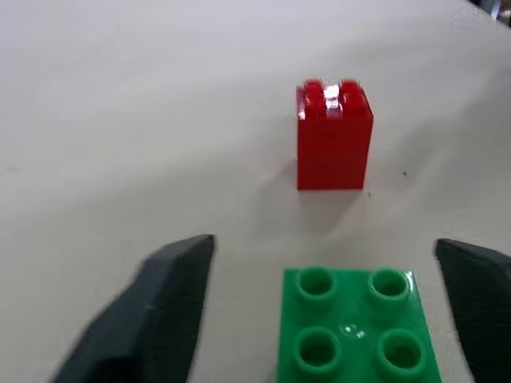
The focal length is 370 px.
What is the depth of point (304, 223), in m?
0.16
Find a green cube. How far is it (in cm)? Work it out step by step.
Pixel: (358, 362)
Endpoints: (278, 358), (436, 358)
Apparent size = 436 − 278 = 158 px
Real size ≈ 3.4 cm
Depth = focal length × real size / apparent size = 370 × 3.4 / 158 = 8.0 cm
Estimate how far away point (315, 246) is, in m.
0.15
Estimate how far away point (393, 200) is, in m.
0.17
